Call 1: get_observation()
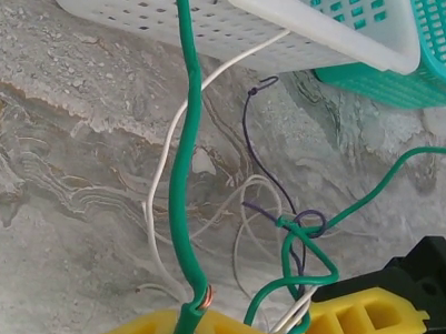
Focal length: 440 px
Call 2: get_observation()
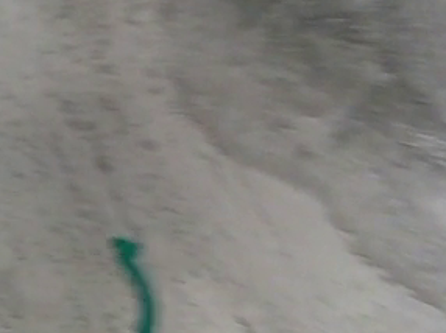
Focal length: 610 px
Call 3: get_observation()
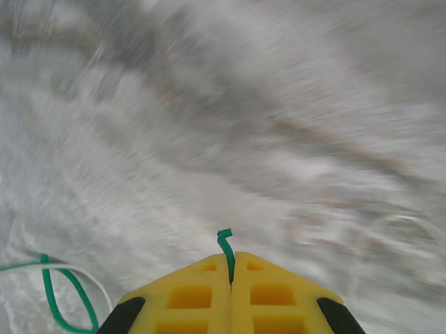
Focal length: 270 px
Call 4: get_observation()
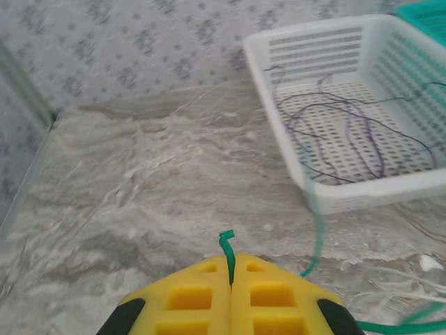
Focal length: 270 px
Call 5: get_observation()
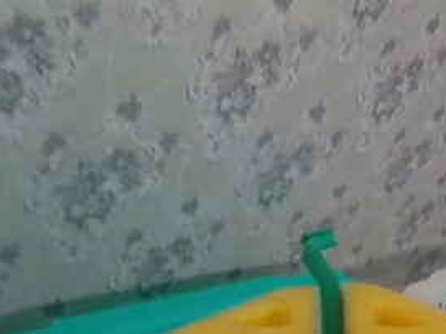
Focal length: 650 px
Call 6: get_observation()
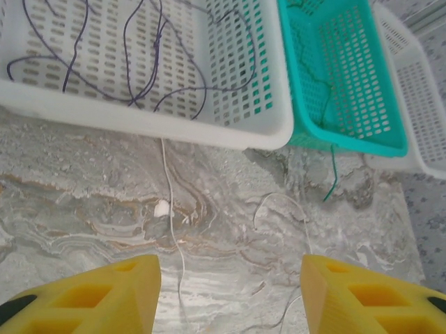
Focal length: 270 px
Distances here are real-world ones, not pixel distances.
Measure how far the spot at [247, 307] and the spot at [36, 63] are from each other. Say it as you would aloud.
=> three hundred nineteen millimetres
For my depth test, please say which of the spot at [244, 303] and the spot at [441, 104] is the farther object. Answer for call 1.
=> the spot at [441, 104]
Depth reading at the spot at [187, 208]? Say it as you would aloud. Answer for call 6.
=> two hundred ninety-two millimetres
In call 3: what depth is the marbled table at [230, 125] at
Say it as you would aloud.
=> one hundred sixty-three millimetres
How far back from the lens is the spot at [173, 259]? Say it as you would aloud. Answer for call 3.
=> one hundred fifty-eight millimetres
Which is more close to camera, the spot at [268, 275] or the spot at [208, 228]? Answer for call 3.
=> the spot at [268, 275]
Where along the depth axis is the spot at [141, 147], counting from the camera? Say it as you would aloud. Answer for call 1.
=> two hundred fifty-three millimetres
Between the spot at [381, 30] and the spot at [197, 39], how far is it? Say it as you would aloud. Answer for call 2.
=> forty-two millimetres
